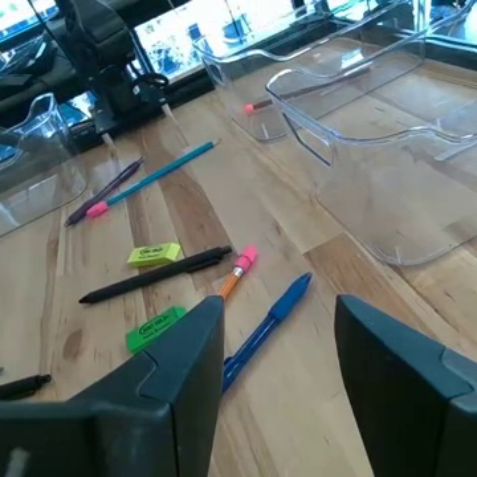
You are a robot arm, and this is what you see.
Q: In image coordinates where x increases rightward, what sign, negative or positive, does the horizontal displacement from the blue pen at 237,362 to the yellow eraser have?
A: negative
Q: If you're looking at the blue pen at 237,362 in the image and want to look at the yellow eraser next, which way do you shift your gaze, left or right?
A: left
